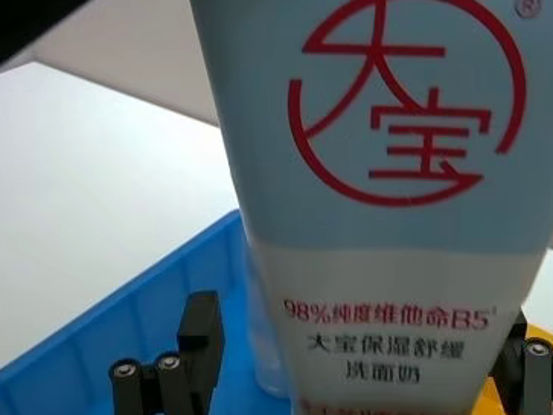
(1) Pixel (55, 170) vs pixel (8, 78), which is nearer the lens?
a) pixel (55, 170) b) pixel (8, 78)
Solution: a
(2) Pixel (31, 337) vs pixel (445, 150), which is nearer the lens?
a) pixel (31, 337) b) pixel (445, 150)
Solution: b
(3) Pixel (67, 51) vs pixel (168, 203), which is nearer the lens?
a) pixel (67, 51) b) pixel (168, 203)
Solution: b
